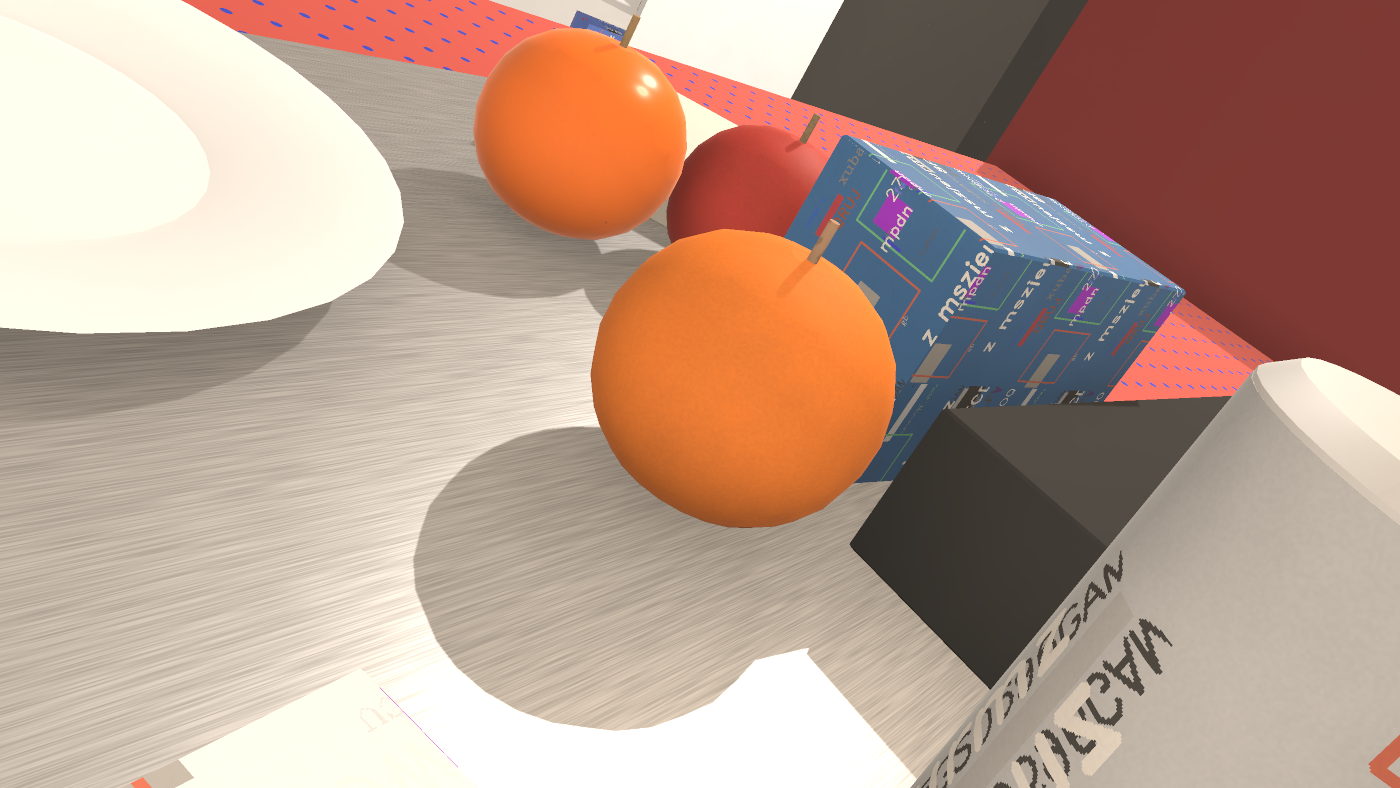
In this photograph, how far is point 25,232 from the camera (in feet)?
0.744

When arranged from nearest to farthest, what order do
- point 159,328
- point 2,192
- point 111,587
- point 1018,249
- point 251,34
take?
1. point 111,587
2. point 159,328
3. point 2,192
4. point 1018,249
5. point 251,34

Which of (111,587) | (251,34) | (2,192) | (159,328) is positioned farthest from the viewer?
(251,34)

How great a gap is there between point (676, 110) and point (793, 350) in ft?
0.490

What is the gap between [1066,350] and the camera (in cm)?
35.0

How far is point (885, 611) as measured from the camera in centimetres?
27.3

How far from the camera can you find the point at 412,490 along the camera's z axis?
0.224 metres

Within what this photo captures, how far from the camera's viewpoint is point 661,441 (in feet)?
0.776

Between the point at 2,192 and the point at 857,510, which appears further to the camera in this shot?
the point at 857,510

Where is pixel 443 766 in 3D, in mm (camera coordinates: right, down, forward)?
(-28, 41, 123)

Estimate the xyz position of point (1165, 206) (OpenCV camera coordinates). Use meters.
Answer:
(0.379, -0.153, 0.918)

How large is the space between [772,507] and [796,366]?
33mm

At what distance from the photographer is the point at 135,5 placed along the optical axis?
330 millimetres

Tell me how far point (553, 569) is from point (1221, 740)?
12.7cm

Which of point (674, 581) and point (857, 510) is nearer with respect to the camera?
point (674, 581)

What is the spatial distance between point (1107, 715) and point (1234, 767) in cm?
1.8

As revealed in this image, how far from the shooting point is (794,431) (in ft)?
0.759

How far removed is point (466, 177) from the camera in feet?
1.236

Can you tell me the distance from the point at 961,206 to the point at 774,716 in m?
0.157

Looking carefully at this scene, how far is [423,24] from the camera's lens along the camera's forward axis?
20.15 inches

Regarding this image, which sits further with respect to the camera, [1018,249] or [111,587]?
[1018,249]

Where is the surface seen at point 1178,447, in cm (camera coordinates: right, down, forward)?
(14.5, 1.6, 34.2)

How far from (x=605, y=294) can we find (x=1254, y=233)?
69.9 cm
